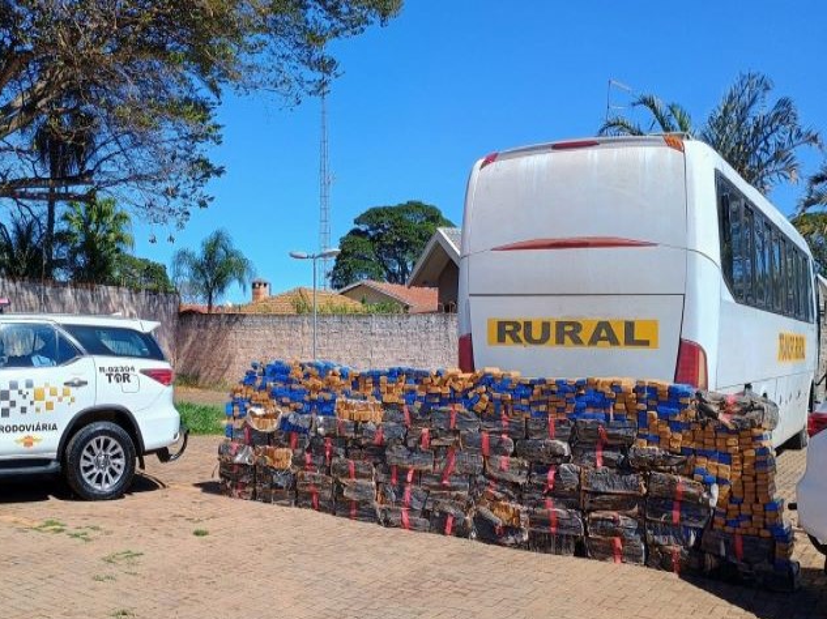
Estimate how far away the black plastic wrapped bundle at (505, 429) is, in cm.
769.1
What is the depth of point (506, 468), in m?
7.60
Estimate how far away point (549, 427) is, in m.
7.44
